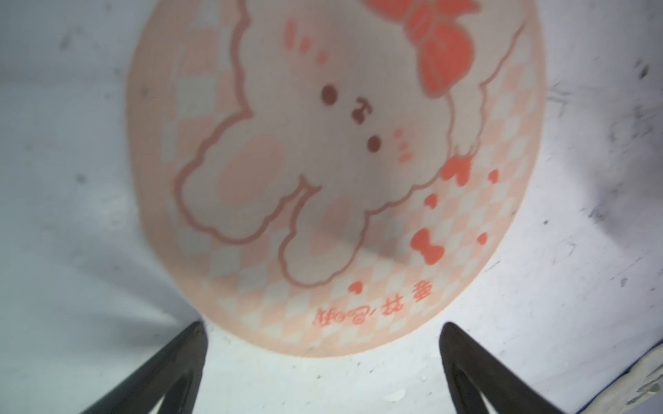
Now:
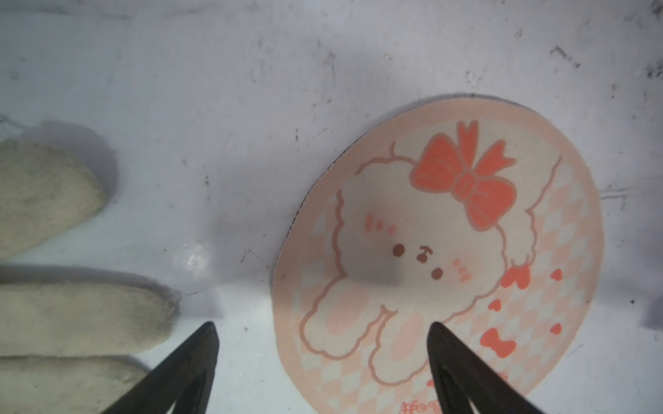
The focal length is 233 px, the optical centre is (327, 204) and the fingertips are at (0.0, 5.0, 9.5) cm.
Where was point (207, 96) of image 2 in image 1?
out of view
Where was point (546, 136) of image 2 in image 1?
out of view
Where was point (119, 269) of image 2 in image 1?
out of view
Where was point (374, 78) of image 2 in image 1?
out of view
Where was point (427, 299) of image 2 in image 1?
[359, 177]
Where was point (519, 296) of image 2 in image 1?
[456, 194]
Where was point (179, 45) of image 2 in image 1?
out of view
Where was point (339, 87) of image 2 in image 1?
out of view
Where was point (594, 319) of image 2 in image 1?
[514, 234]
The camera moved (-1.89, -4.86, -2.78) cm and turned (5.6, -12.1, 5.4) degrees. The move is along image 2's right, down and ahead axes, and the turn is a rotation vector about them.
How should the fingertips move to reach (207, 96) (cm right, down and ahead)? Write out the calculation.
In image 1: out of view, so can't triangulate
Depth ≈ 8.5 cm
Right of the camera ≈ -4.4 cm
Down from the camera ≈ -3.7 cm
From the fingertips = (right, down, depth) - fingertips = (-4.4, -3.7, 8.5) - (0.0, 5.0, 9.5) = (-4.4, -8.7, -1.0) cm
Between the fingers? no
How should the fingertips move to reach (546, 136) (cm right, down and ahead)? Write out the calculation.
In image 1: out of view, so can't triangulate
Depth ≈ 10.9 cm
Right of the camera ≈ 10.3 cm
Down from the camera ≈ -3.0 cm
From the fingertips = (right, down, depth) - fingertips = (10.3, -3.0, 10.9) - (0.0, 5.0, 9.5) = (10.3, -8.0, 1.4) cm
Between the fingers? no
